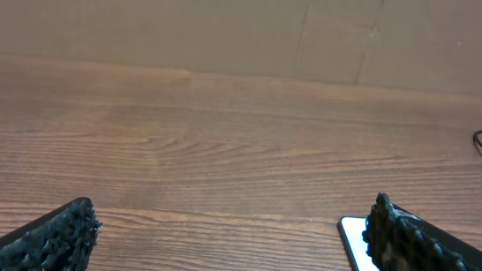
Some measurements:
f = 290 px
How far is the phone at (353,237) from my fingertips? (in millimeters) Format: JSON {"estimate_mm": 241}
